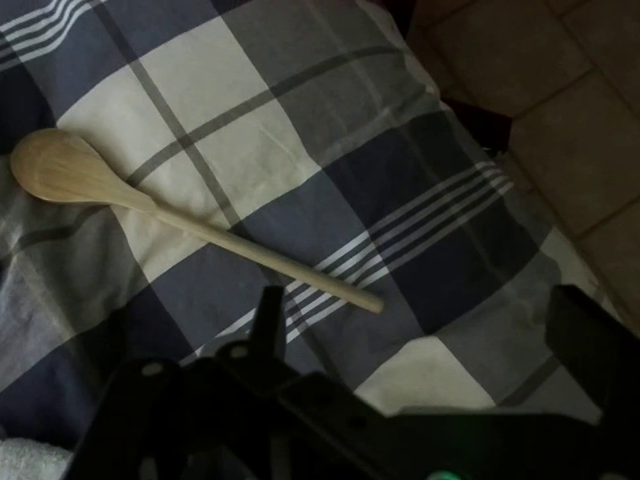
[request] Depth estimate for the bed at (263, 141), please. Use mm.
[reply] ~384 mm
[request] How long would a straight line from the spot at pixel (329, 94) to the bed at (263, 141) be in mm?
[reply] ~68 mm
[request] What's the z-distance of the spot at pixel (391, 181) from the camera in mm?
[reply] ~387 mm
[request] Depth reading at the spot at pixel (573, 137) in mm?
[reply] ~1137 mm
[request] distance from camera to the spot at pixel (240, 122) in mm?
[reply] ~384 mm
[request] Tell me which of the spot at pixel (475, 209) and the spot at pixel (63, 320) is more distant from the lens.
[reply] the spot at pixel (475, 209)
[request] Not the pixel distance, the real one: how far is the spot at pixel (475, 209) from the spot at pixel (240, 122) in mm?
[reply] ~204 mm
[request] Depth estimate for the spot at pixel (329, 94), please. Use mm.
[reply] ~401 mm
